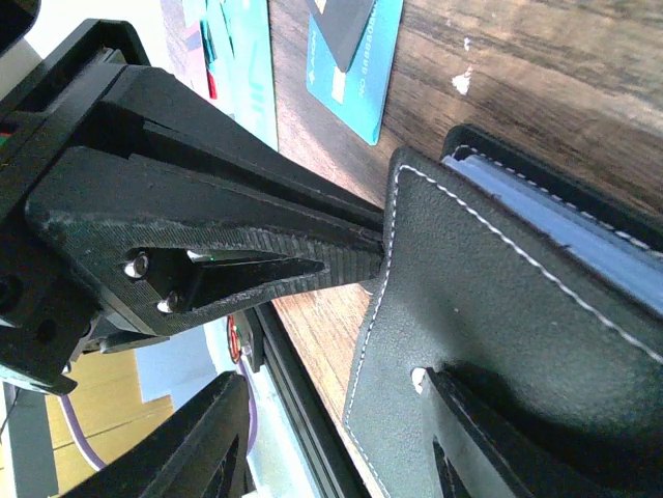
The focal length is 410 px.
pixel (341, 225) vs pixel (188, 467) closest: pixel (188, 467)
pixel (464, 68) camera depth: 89 mm
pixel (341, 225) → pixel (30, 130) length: 75 mm
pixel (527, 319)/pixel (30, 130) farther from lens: pixel (30, 130)
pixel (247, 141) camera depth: 104 mm
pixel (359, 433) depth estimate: 133 mm
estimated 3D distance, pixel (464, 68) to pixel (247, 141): 55 mm
